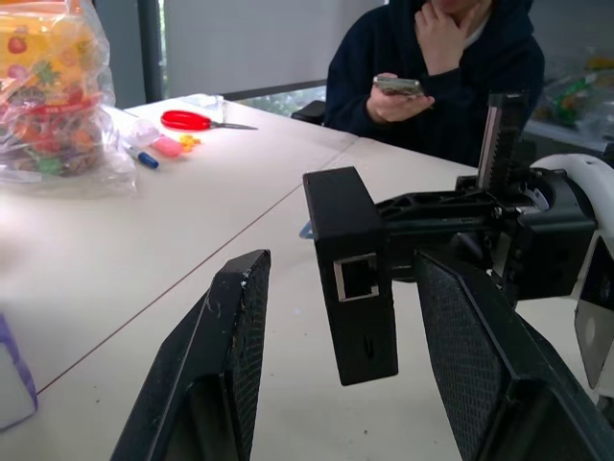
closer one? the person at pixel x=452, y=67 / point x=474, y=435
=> Point x=474, y=435.
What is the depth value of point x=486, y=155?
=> 5.8 inches.
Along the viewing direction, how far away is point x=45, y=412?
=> 7.8 inches.
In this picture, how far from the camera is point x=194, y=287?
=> 11.7 inches.
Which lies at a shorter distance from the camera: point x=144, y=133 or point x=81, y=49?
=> Point x=81, y=49.
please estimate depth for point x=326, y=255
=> 3.4 inches.
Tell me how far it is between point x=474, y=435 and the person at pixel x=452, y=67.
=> 30.4 inches.
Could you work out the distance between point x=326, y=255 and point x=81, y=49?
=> 15.5 inches.
